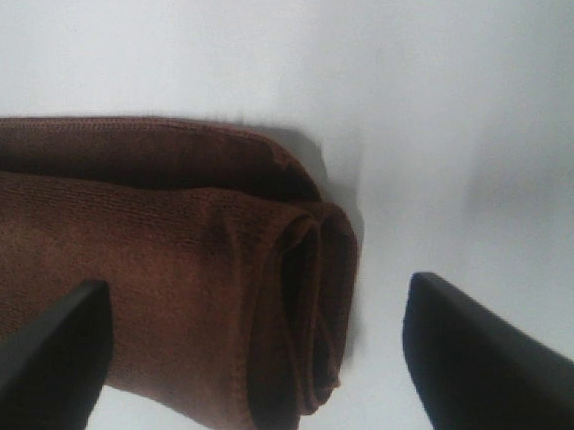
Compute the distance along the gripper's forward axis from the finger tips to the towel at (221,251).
Around 1.3 in forward.
